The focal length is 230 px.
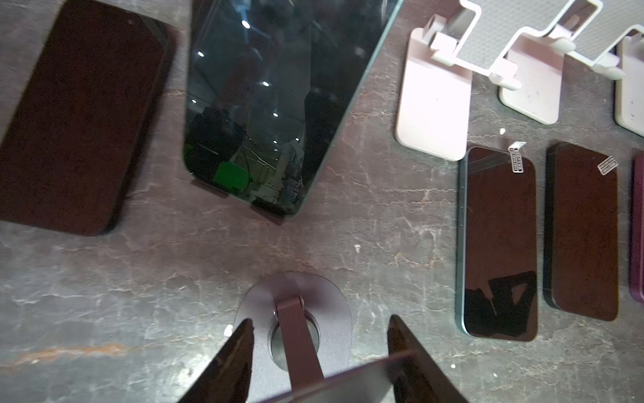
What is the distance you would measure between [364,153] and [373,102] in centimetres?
4.5

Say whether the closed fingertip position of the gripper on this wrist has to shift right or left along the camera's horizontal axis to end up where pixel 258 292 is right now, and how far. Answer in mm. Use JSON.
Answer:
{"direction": "left", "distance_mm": 41}

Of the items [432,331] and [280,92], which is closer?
[280,92]

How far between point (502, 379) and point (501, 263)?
0.281 ft

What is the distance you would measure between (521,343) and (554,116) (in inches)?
7.99

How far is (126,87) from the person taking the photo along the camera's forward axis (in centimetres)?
15.6

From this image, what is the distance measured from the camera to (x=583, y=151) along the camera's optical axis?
22.1 centimetres

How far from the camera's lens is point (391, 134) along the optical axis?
0.196 metres

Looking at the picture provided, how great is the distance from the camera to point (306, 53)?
0.088 m

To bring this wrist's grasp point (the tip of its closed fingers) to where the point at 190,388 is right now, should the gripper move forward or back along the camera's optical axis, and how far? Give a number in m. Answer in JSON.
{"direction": "back", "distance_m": 0.032}

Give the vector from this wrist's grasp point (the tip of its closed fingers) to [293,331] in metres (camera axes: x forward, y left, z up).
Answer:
(0.033, 0.014, -0.018)

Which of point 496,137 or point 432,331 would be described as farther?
point 496,137

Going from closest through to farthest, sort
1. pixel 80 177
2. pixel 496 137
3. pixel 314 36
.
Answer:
pixel 314 36 → pixel 80 177 → pixel 496 137

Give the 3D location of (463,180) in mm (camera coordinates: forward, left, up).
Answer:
(195, -124, 16)

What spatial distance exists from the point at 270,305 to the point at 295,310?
23 mm

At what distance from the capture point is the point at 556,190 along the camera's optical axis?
0.692ft

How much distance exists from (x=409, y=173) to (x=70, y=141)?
0.243 meters

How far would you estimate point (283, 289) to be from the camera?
159 millimetres

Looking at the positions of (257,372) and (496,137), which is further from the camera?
(496,137)

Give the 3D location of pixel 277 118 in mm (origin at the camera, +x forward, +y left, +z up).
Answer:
(104, 19, 35)

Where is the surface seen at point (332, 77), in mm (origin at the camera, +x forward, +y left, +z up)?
(91, -5, 46)

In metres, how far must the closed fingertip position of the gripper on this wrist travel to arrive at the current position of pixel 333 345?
0.080

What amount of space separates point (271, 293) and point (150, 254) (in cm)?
8.3

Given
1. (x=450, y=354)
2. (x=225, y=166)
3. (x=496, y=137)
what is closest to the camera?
(x=225, y=166)

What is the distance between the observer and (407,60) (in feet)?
0.665

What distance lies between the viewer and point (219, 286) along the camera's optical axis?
154mm

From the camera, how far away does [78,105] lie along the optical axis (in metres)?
0.149
